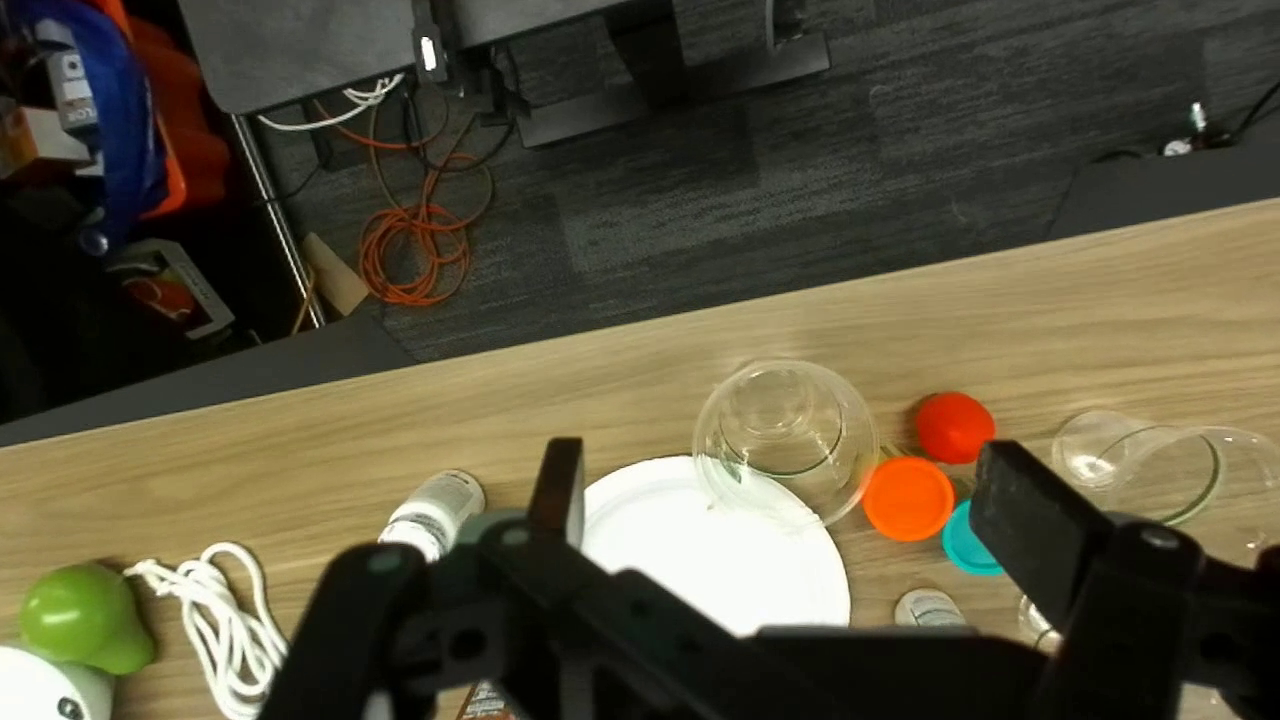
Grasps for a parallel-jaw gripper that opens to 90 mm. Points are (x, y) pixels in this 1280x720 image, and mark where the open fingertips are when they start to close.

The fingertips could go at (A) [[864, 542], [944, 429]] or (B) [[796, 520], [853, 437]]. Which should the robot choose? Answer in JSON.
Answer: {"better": "A", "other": "slips"}

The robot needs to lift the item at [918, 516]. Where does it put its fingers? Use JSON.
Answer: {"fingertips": [[884, 545], [942, 432]]}

